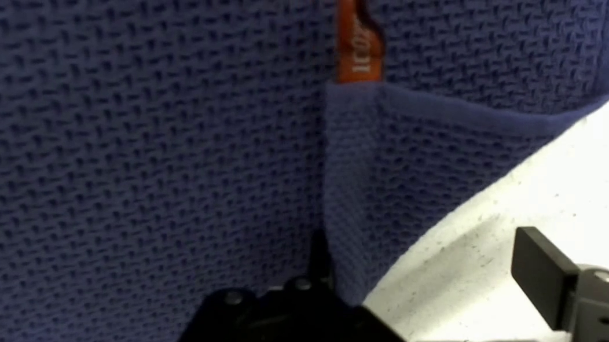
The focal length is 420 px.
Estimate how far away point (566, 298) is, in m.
0.128
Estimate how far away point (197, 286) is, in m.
0.150
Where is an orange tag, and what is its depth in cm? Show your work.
Position in the image: (360, 55)
Endpoints: (337, 41), (382, 41)
Size in the image = 382 − 337 = 45 px
True size ≈ 1.2 cm
Depth = focal length × true size ÷ size in the image = 420 × 1.2 ÷ 45 = 11.2 cm
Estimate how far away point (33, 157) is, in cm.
11.1
